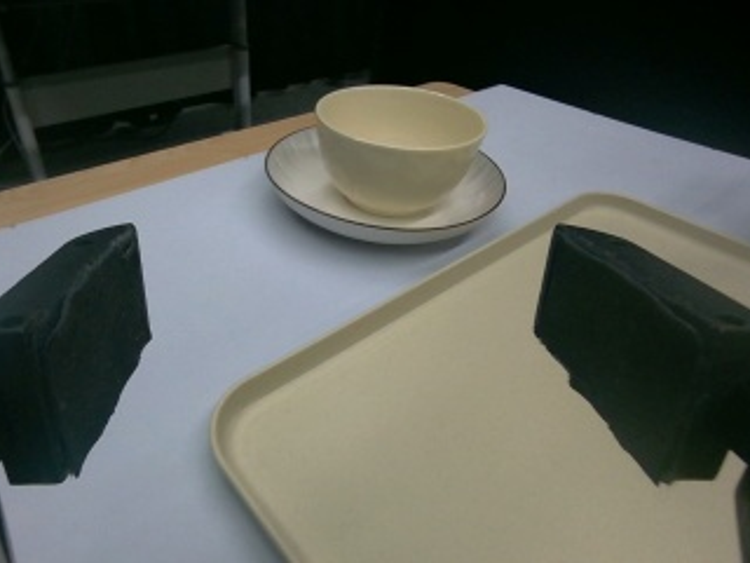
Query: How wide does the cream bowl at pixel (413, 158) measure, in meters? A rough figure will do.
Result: Close to 0.10 meters.
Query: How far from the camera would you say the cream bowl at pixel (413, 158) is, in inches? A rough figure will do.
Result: That's 12 inches.
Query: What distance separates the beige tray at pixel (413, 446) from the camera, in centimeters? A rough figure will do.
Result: The beige tray at pixel (413, 446) sits about 23 centimeters away.
